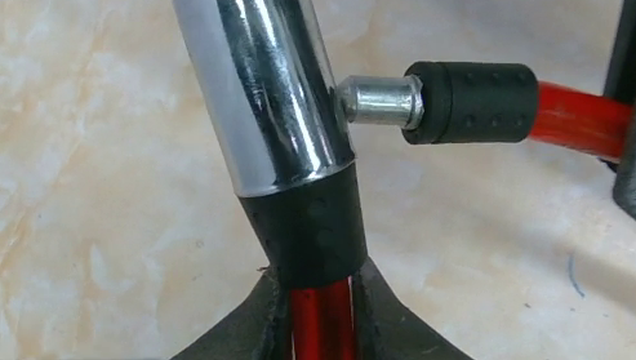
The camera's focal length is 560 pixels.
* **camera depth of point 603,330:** 22.2 cm
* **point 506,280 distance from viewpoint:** 23.0 cm
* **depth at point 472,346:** 22.7 cm
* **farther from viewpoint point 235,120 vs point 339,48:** point 339,48
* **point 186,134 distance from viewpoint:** 25.8 cm
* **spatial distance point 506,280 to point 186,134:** 15.5 cm
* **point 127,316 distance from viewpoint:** 24.6 cm
